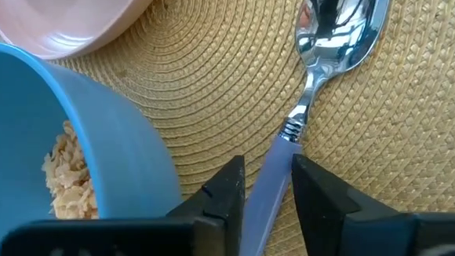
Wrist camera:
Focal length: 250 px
- the bowl at pixel (92, 137) distance from fingertips: 6.7 cm
